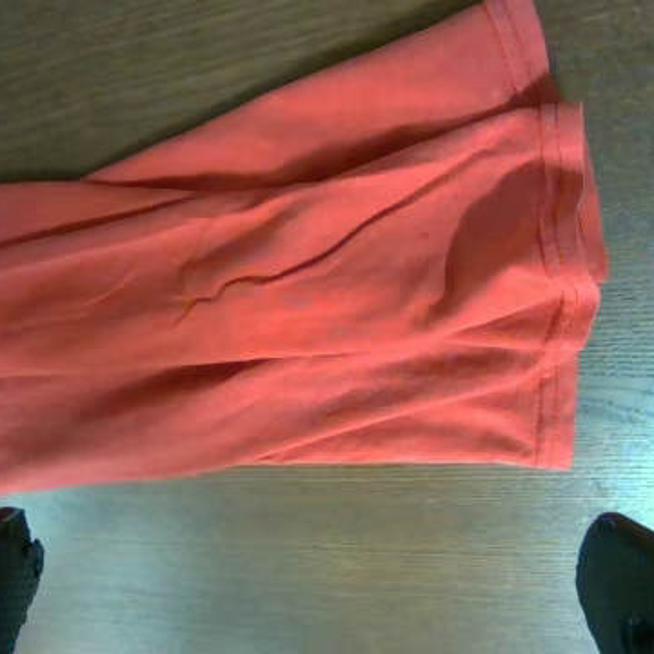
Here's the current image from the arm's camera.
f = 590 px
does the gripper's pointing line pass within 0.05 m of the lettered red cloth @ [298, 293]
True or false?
true
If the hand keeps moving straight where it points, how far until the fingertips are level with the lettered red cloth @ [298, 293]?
16.4 cm
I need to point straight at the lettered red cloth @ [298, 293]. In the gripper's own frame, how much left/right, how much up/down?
left: 0.5 cm, down: 2.1 cm
